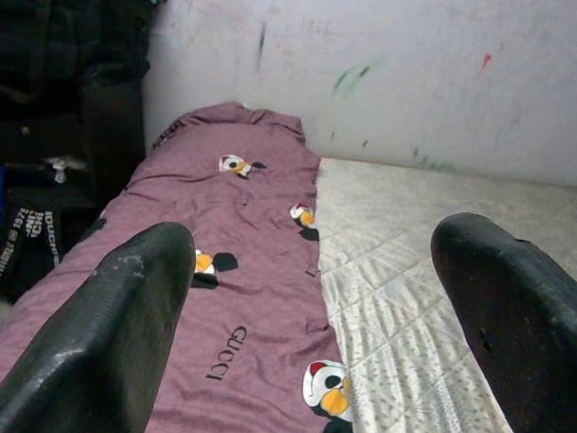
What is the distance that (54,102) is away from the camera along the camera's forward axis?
37.00 inches

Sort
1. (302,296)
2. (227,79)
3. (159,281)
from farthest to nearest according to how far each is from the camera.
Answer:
(227,79) > (302,296) > (159,281)

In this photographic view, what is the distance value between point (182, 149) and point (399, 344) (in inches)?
30.16

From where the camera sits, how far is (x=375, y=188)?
115.1cm

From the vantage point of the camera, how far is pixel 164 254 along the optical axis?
84 millimetres

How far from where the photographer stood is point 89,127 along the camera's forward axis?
39.06 inches

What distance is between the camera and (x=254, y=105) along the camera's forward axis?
128.5 centimetres

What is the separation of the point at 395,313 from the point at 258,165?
59.8 cm

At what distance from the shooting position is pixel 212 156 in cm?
107.9

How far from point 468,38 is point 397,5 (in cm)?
24.3

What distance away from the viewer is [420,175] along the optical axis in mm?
1292

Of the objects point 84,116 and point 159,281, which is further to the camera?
point 84,116

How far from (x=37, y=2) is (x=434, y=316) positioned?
101.8 centimetres

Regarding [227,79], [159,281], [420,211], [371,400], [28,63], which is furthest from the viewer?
[227,79]

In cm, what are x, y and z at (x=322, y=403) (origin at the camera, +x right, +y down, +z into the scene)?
(4.3, 23.7, 49.1)

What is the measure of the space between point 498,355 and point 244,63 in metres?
1.28

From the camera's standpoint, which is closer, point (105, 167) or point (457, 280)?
point (457, 280)

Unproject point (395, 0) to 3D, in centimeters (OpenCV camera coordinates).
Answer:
(31.8, -64.0, 114.4)

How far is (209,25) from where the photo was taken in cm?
118.4

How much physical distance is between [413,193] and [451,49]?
0.47 metres

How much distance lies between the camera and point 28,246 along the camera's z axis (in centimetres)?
102.5

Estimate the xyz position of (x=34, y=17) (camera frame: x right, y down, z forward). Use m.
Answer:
(-0.543, -0.426, 0.834)

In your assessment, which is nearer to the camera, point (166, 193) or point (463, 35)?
point (166, 193)
